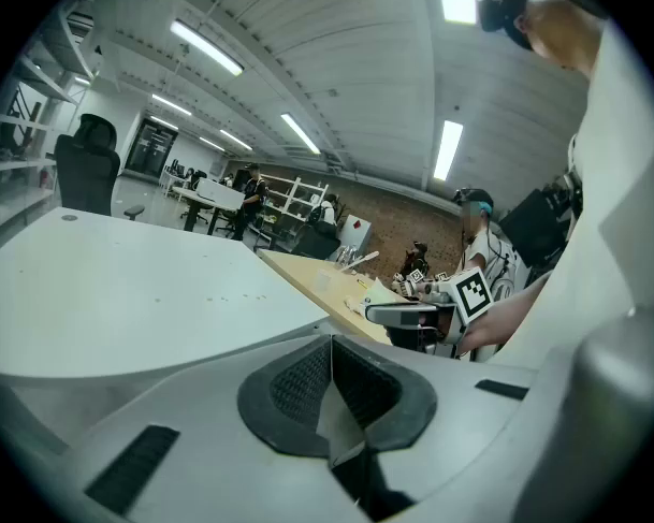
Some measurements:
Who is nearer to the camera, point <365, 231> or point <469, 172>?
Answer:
Point <469, 172>
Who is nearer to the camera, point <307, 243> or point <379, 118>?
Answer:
Point <307, 243>
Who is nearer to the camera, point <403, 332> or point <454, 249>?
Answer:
Point <403, 332>
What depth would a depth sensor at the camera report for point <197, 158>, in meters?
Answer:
3.71 m
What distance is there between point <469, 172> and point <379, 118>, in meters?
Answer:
1.72 m
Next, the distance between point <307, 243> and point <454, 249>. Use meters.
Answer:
3.28 m
